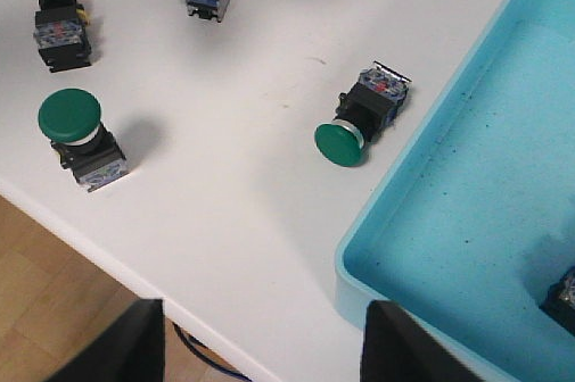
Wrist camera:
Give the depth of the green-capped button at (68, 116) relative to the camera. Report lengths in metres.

0.341 meters

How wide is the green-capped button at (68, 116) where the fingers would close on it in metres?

0.037 meters

